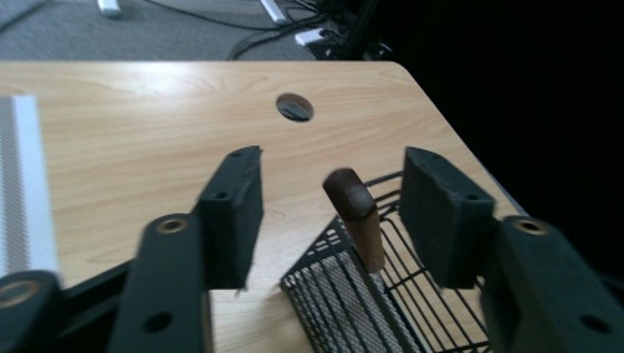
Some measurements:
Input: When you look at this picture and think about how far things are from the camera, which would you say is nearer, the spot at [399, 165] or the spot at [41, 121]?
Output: the spot at [41, 121]
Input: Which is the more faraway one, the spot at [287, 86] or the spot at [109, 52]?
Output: the spot at [109, 52]
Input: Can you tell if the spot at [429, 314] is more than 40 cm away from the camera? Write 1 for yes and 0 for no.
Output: 0
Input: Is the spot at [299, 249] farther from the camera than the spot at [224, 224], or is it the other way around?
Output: the spot at [299, 249]
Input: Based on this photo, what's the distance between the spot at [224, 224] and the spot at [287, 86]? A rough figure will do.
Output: around 36 cm
